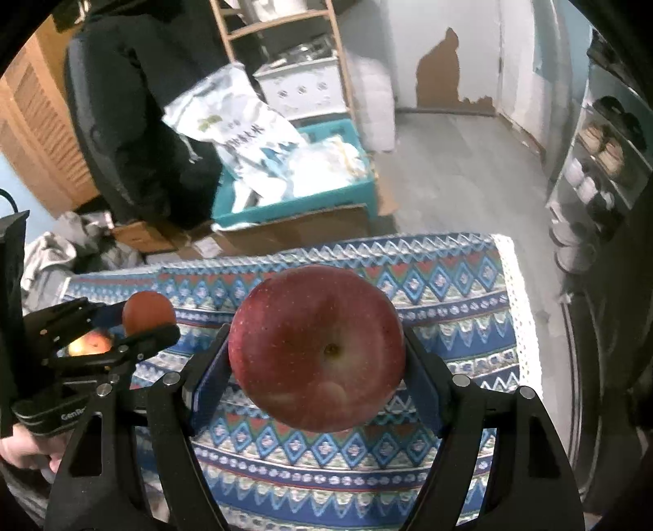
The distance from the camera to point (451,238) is 31.8cm.
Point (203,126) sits 43.8cm from the camera.
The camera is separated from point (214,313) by 36.6cm.
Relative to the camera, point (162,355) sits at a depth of 33.0cm.
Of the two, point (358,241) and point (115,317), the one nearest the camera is point (115,317).
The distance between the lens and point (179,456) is 4.1cm.
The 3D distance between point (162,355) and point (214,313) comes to 11.6cm.
